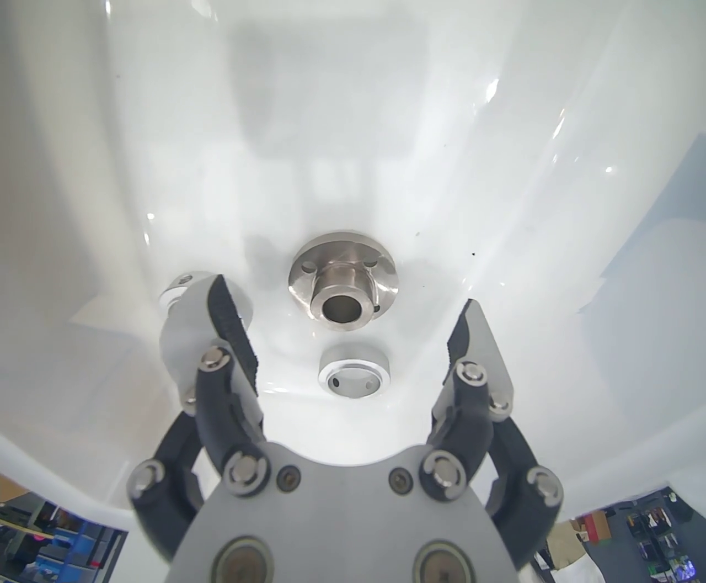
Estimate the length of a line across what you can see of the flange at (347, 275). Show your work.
True span ≈ 4.8 cm
Edge pixels: (306, 313), (381, 245)
Span in the image = √((381 - 306)² + (313 - 245)²) = 101 px
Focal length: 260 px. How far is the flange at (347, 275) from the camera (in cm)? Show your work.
Depth = focal length × true span / span in the image = 260 × 4.8 / 101 = 12.4 cm
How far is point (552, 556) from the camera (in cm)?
177.5
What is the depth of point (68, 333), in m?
0.135
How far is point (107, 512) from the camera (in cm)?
13.2
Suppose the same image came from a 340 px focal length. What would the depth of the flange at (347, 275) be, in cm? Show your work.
Depth = focal length × true span / span in the image = 340 × 4.8 / 101 = 16.2 cm
